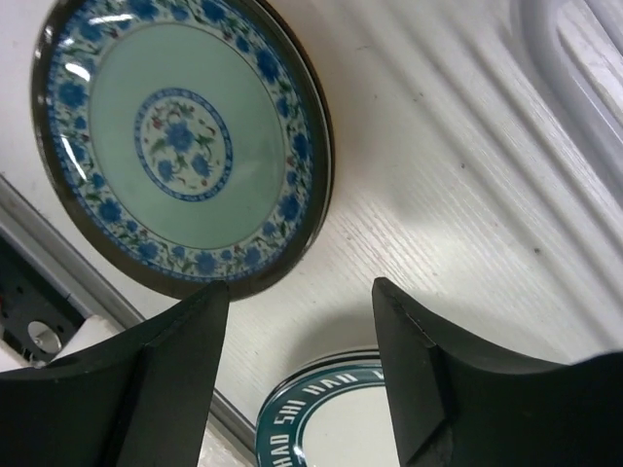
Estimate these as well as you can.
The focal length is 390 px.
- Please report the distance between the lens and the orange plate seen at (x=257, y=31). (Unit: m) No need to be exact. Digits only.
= not in view
- What is the distance between point (x=133, y=18) and point (x=407, y=241), measured point to point (m)? No need to be exact. Digits only.
= 0.15
- What's the distance from my viewpoint to point (x=390, y=432) (m)? No need to be exact. Digits only.
= 0.21
- Where in the image do you see the white worktop, and how far from the camera (in m)?
= (x=438, y=195), 0.16 m
